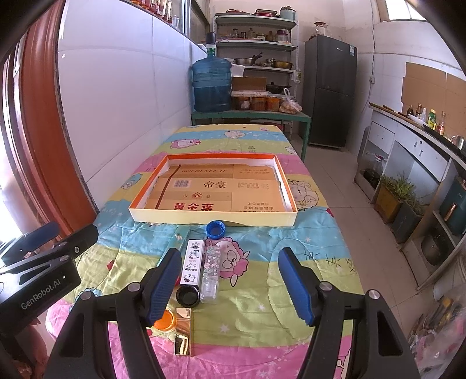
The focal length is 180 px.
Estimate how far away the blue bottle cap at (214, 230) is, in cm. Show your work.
Actual size ≈ 3.1 cm
Opposite edges: (206, 230), (225, 230)
Size in the image = 225 − 206 = 19 px
Distance from the camera = focal length × actual size / size in the image = 180 × 3.1 / 19 = 29.4 cm
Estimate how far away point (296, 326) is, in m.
0.170
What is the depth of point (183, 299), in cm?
20.0
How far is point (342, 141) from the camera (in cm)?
192.9
